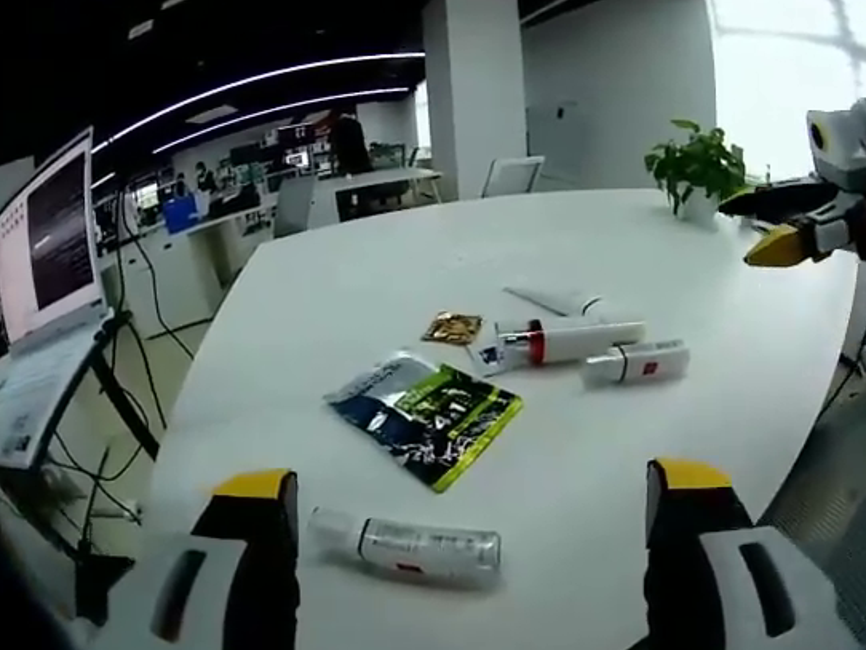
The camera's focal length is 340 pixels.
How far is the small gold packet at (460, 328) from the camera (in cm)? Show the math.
Real size ≈ 6.3 cm
Endpoints: (430, 325), (478, 331)
Apparent size = √((478 − 430)² + (331 − 325)²) = 48 px
Distance = focal length × real size ÷ apparent size = 340 × 6.3 ÷ 48 = 44.6 cm
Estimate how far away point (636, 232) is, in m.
0.778
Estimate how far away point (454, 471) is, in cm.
23.9
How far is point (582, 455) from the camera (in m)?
0.243
